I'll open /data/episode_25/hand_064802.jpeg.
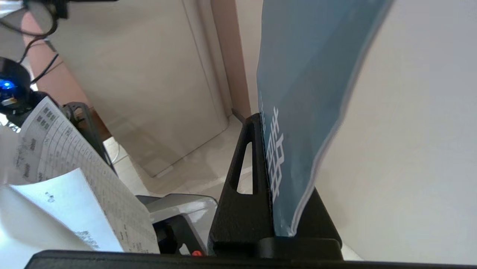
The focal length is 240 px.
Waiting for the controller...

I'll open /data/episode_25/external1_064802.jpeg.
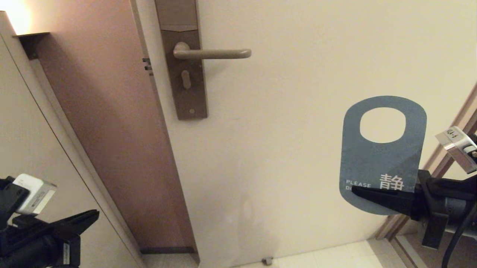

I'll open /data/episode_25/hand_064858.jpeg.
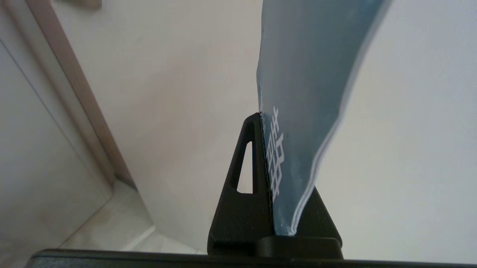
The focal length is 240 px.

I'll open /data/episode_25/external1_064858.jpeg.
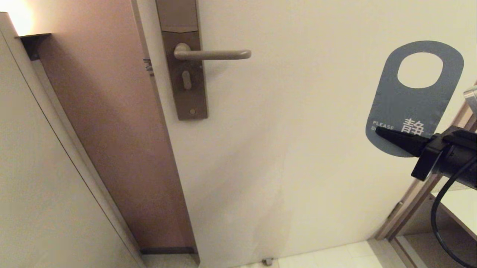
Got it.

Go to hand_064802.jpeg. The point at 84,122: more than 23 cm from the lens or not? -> yes
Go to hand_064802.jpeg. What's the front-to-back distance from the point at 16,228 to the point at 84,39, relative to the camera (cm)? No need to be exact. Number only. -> 43
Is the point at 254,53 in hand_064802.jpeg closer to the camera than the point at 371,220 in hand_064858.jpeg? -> no
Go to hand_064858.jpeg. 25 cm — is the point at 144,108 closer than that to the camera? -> no
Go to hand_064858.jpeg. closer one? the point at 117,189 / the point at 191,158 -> point at 191,158
